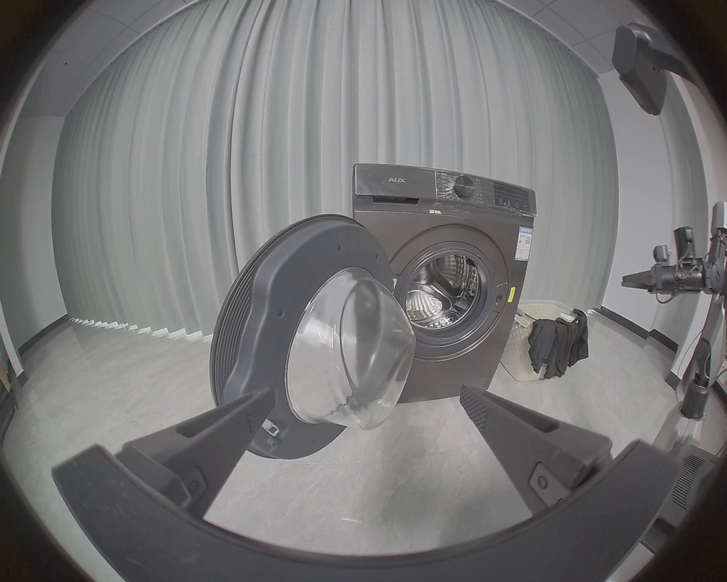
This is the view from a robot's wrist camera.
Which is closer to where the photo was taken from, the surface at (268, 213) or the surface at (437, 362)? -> The surface at (437, 362).
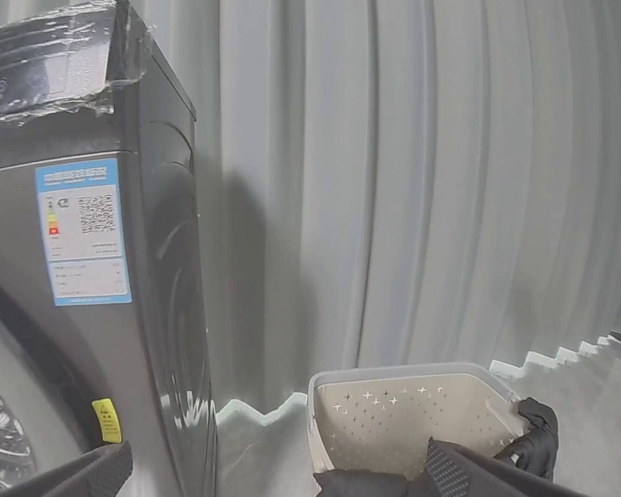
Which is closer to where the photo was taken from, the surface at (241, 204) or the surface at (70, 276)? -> The surface at (70, 276).
